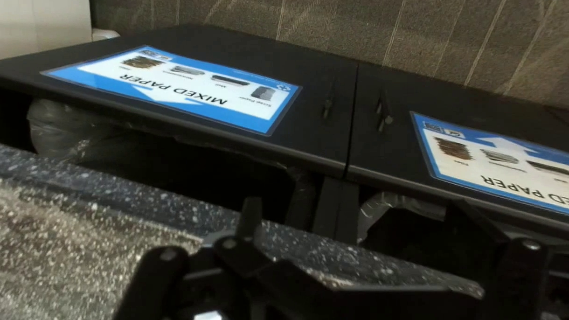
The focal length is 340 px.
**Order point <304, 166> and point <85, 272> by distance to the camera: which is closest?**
point <85, 272>

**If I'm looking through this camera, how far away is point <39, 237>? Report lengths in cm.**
23.3

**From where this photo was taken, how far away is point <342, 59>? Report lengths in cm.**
86.5

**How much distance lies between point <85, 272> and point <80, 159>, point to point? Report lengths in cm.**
31.9

